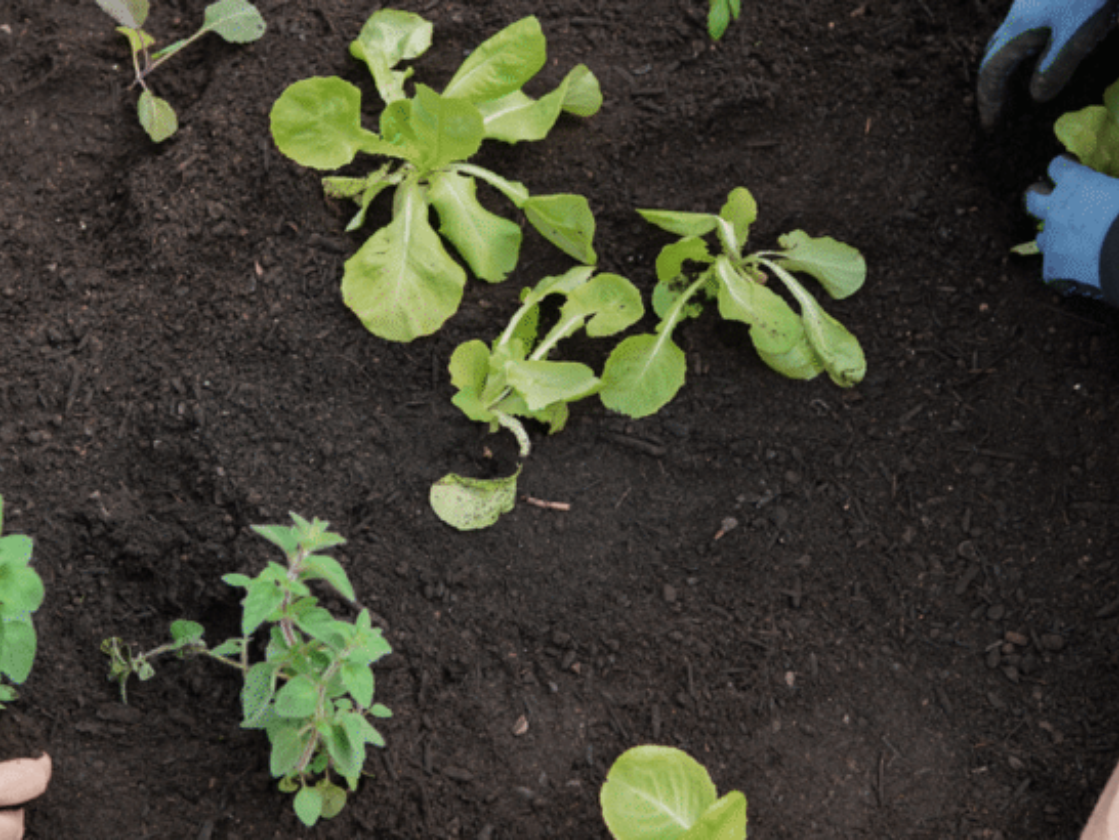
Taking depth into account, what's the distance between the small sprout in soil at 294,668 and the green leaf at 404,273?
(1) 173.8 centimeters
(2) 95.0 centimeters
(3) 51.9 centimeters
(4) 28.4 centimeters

4

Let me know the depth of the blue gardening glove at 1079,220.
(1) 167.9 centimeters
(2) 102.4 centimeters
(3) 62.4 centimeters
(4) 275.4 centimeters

2

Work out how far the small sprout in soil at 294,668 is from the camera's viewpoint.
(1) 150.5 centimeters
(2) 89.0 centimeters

2

